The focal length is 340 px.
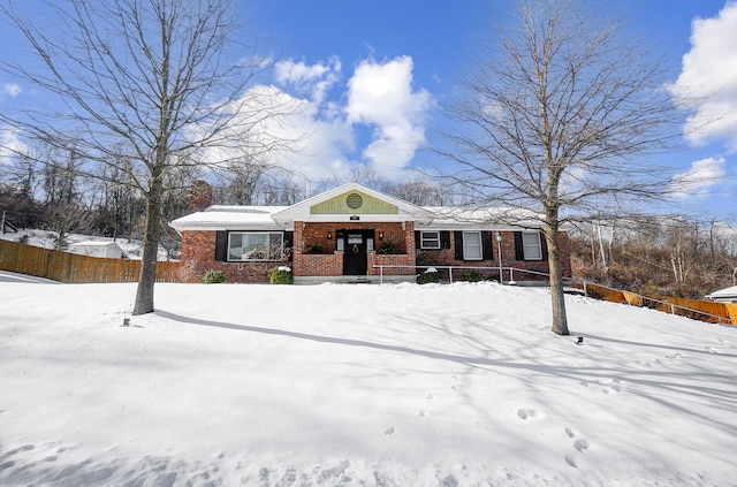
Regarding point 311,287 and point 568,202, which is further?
point 311,287

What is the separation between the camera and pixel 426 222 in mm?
15031

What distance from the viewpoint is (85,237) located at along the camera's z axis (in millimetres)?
36562

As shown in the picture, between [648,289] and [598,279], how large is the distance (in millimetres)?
4159

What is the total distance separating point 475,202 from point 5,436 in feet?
24.3

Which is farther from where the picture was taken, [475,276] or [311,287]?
[475,276]

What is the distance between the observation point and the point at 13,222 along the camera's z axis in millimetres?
33969

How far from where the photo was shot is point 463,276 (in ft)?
51.3

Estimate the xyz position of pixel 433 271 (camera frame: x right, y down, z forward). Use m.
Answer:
(2.84, 1.21, 14.69)

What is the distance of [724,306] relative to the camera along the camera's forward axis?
18.8m

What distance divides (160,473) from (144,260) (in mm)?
5202

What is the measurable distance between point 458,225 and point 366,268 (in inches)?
189

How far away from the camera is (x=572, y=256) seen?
1442 inches

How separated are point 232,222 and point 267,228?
1.60 meters

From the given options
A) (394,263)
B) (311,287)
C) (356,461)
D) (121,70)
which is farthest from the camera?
(394,263)

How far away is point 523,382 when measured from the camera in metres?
4.26

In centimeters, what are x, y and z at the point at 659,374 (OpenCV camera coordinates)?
(428, 193, 495)

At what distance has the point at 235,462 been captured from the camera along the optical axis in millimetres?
2410

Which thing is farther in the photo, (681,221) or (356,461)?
(681,221)

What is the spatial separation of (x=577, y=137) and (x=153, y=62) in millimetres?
8267

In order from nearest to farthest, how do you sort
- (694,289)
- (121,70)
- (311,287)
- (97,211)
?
(121,70) < (311,287) < (694,289) < (97,211)

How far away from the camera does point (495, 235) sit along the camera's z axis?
1645 cm

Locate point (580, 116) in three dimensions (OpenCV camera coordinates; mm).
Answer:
(4273, -2548, 6758)
